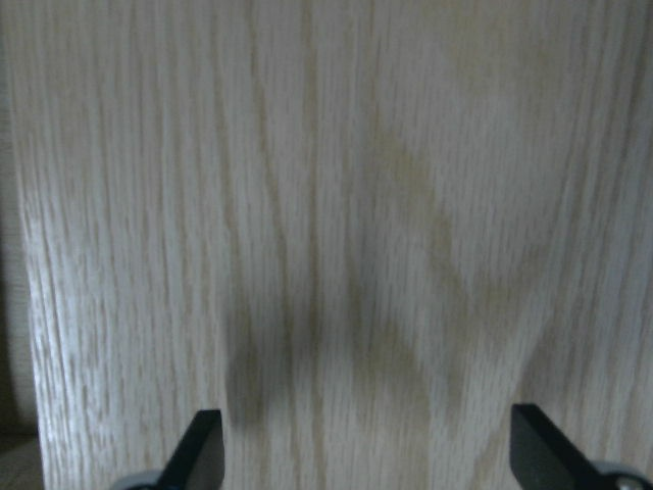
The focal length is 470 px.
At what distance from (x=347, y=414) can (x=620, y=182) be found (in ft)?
0.39

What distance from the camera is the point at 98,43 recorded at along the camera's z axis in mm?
143

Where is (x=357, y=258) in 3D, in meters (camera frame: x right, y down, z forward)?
(0.010, 0.004, 0.156)

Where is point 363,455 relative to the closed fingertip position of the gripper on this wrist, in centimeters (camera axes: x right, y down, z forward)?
(0.0, 1.6, 0.7)

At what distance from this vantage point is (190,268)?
0.15 m

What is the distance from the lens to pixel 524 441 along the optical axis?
0.444 feet

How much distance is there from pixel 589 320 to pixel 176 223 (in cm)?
14.1

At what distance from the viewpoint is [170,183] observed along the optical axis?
151 millimetres

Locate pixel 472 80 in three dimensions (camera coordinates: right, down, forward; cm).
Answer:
(4.5, -5.1, 14.6)

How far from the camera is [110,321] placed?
0.16m

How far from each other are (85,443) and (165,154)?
10.4 centimetres

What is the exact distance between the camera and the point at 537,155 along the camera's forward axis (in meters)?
0.15

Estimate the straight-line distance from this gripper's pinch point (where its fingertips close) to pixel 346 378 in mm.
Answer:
14

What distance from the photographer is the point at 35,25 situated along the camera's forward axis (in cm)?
14.2

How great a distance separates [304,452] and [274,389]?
0.03 meters

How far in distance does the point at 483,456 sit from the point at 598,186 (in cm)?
10.0

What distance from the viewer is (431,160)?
0.493 feet

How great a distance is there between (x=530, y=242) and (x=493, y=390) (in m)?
0.05

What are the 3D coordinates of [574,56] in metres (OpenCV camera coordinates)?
(0.076, -0.058, 0.145)

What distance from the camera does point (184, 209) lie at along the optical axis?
0.499 ft

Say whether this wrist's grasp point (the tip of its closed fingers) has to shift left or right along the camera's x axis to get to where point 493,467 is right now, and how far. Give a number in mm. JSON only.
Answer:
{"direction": "right", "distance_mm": 47}
